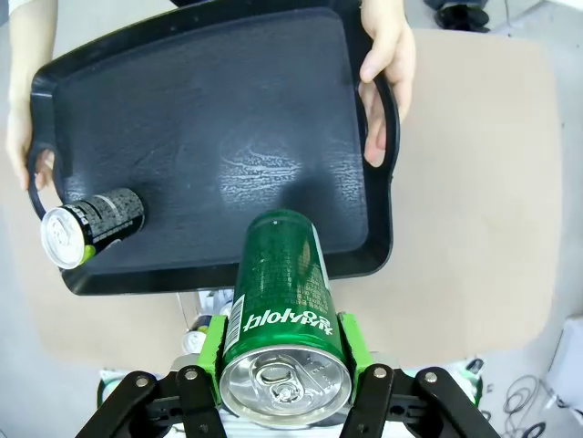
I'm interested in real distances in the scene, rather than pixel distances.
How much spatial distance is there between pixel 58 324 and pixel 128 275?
1.558ft

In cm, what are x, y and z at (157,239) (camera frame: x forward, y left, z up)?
(34.4, 14.8, -1.3)

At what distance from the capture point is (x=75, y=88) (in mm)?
307

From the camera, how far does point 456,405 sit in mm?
80

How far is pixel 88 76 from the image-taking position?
0.995 ft

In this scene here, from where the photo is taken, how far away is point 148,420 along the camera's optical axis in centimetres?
8.7

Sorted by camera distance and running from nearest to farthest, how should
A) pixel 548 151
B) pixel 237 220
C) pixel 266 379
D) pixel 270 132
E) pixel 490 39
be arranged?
pixel 266 379 → pixel 270 132 → pixel 237 220 → pixel 490 39 → pixel 548 151

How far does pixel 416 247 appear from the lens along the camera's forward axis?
52.0cm

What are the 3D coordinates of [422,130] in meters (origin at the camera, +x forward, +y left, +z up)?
(0.479, -0.204, 0.152)

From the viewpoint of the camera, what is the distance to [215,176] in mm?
323

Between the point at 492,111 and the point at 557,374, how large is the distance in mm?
1998

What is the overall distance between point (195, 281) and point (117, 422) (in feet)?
0.880

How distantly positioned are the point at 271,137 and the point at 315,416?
25.5 cm

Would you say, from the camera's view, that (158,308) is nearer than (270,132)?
No

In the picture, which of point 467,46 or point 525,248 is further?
point 525,248

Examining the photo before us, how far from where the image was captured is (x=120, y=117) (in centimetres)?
31.3

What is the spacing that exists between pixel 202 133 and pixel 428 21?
1.371 metres

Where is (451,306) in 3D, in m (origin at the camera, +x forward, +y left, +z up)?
(0.538, -0.286, -0.141)

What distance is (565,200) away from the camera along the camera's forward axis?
1322 mm

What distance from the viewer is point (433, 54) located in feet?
1.474

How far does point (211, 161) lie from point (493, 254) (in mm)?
491

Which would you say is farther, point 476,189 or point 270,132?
point 476,189

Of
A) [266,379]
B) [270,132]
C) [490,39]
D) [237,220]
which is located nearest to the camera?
[266,379]
